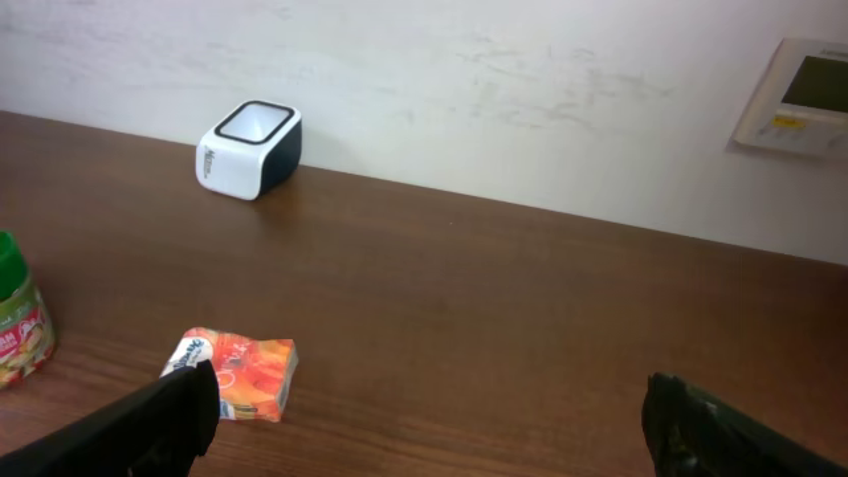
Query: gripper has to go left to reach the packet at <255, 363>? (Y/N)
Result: Y
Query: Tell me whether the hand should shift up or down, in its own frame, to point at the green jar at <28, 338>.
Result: down
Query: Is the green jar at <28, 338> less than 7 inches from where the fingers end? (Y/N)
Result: N
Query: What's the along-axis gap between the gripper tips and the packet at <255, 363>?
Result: 144 millimeters
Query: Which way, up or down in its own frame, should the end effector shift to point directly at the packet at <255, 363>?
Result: down
